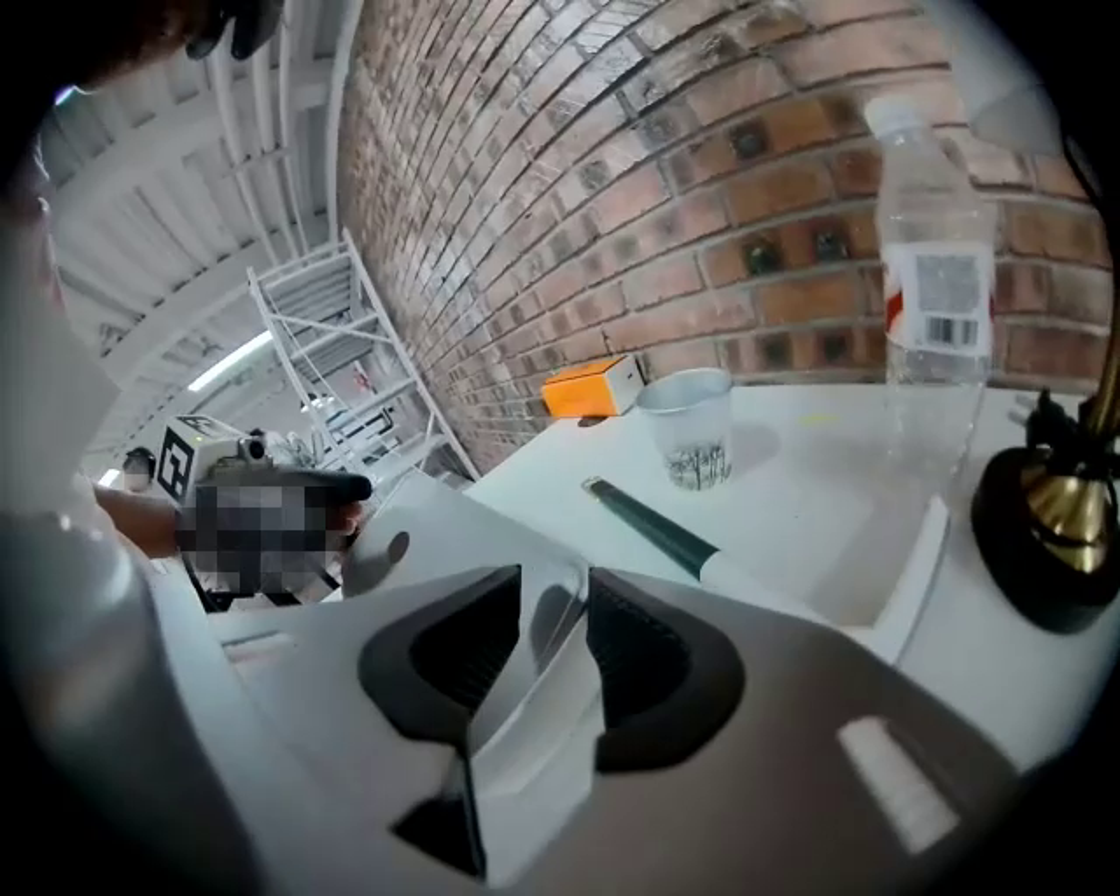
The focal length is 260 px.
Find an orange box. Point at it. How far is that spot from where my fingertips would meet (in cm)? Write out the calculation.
Where the fingertips would meet: pixel (541, 564), depth ≈ 10.7 cm
Orange box: pixel (597, 391), depth ≈ 40.1 cm
Ahead = object depth - fingertip depth = 40.1 - 10.7 = 29.4 cm
Right of the fingertips ≈ 6.9 cm
Down from the fingertips ≈ -12.9 cm
Straight-line distance = sqrt(ahead^2 + right^2 + down^2) = sqrt(29.4^2 + 6.9^2 + (-12.9)^2) = 32.8 cm
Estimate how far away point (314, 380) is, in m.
1.616
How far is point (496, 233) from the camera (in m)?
0.464
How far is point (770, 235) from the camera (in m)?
0.196
